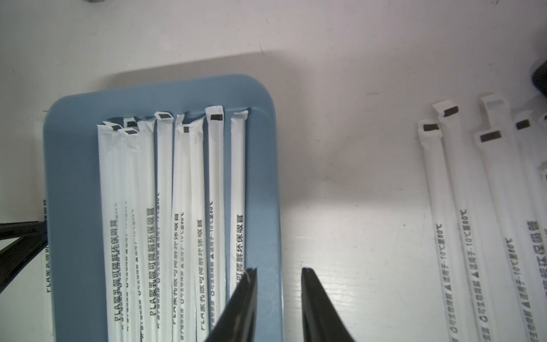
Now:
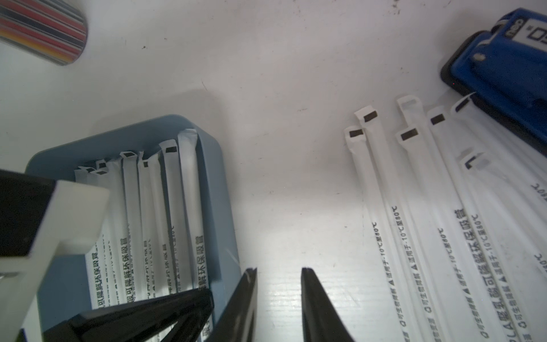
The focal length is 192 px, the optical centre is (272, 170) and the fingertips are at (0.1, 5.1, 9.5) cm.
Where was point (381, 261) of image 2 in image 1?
[439, 264]
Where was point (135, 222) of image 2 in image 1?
[166, 192]
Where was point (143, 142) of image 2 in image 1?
[186, 104]
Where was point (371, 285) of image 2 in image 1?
[424, 287]
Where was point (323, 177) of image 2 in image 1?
[388, 169]
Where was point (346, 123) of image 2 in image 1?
[422, 115]
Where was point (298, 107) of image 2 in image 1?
[369, 90]
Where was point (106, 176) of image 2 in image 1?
[136, 137]
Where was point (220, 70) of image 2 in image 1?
[283, 36]
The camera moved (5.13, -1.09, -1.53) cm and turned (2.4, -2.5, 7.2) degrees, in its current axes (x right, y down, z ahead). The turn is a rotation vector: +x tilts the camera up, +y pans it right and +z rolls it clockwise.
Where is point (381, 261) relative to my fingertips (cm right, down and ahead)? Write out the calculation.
Same point in image 1: (439, 264)
Lens distortion: small
Without the rotation = (439, 264) rotated by (-2.4, 2.5, -7.2) degrees = (470, 255)
Disparity in x = 470 - 381 = 89 px
Pixels from centre = 470 - 272 = 198 px
Depth = (focal length × move right - pixels from centre × move ahead) / disparity = (192 × 5.13 - 198 × (-1.53)) / 89 = (984.96 - (-302.94)) / 89 = 1287.9 / 89 = 14.5 cm
Right of the camera ≈ 8.2 cm
Down from the camera ≈ 6.4 cm
Offset = (right, down, depth) - fingertips = (8.2, 6.4, 14.5) - (0.1, 5.1, 9.5) = (8.1, 1.3, 5.0) cm
If I closed now, would that point be between the fingertips? no
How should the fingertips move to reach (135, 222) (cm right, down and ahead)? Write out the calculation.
Same point in image 1: (166, 192)
Lens distortion: small
Without the rotation = (166, 192) rotated by (-2.4, 2.5, -7.2) degrees = (180, 212)
Disparity in x = 180 - 135 = 45 px
Pixels from centre = 180 - 272 = -92 px
Depth = (focal length × move right - pixels from centre × move ahead) / disparity = (192 × 5.13 - (-92) × (-1.53)) / 45 = (984.96 - 140.76) / 45 = 844.2 / 45 = 18.8 cm
Right of the camera ≈ -13.5 cm
Down from the camera ≈ 4.7 cm
Offset = (right, down, depth) - fingertips = (-13.5, 4.7, 18.8) - (0.1, 5.1, 9.5) = (-13.6, -0.4, 9.3) cm
If I closed now, would that point be between the fingertips? no
